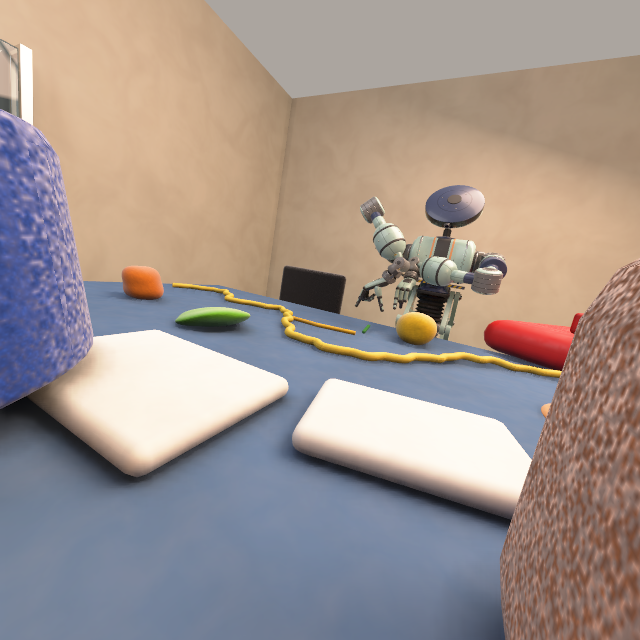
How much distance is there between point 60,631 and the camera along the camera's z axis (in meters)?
0.160

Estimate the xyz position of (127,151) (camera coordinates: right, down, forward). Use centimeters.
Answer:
(-149.7, -131.0, 221.1)

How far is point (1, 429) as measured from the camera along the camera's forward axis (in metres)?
0.301

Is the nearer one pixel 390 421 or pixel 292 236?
pixel 390 421

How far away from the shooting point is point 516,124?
2.673m

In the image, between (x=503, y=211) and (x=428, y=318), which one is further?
(x=503, y=211)

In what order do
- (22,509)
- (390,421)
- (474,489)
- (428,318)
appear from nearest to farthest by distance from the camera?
1. (22,509)
2. (474,489)
3. (390,421)
4. (428,318)

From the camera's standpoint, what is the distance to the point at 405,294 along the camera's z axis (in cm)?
121.7

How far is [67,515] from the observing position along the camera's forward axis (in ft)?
0.734

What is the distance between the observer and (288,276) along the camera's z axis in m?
2.136

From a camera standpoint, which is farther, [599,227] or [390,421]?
[599,227]

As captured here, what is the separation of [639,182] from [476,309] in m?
1.558

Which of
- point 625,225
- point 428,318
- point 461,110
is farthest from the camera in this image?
point 461,110

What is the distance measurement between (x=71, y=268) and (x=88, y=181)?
2.368 m

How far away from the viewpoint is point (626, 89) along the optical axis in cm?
232.9

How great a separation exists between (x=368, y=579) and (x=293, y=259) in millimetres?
3846

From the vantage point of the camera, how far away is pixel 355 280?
3.522 m

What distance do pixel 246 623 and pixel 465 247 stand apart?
58.67 inches

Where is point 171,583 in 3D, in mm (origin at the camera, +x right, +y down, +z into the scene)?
(-100, 177, 191)

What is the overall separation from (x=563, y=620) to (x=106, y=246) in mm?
2850

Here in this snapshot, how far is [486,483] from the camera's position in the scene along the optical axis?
11.64 inches

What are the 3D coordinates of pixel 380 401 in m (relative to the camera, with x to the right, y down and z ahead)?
(0.094, 0.127, 0.444)

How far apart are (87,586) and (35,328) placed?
240 mm
